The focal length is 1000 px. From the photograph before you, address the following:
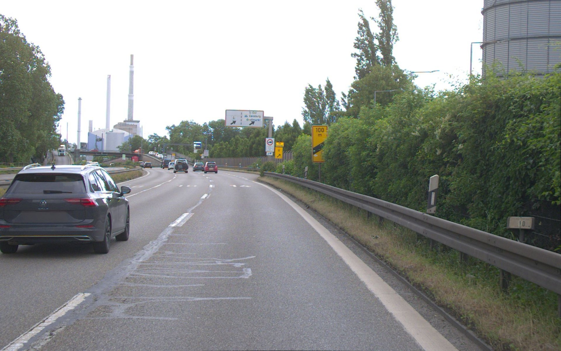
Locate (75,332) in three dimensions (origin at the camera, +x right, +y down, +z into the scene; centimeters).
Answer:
(-181, 142, 893)

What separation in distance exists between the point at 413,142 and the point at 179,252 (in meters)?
5.80

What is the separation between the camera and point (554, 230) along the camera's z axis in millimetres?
11431

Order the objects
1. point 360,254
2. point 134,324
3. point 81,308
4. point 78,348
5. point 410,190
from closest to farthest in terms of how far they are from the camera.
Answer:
point 78,348, point 134,324, point 81,308, point 360,254, point 410,190

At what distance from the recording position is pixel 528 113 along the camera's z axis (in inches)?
478

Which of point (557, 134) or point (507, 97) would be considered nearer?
point (557, 134)

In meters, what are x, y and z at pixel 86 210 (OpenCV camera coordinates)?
(-2.82, 0.56, 14.65)

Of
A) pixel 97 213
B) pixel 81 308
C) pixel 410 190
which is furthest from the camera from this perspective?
pixel 410 190

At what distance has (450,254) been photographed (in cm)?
1360

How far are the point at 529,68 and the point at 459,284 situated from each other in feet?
20.3

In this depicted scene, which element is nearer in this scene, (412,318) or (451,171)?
(412,318)

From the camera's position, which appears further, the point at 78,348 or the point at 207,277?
the point at 207,277

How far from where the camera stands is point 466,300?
9.90 meters

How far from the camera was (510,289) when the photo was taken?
9.87 metres

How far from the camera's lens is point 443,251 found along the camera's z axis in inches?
541

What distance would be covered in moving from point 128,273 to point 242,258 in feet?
9.06

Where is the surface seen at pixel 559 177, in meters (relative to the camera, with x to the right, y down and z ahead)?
(2.95, 0.06, 10.51)

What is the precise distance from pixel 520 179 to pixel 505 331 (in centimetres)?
428

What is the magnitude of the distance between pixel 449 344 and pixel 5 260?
29.0 ft

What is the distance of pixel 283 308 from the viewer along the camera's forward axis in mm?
10666

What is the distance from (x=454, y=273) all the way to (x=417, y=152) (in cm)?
759

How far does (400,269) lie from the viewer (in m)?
13.5

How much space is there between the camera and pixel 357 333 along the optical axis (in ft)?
29.3
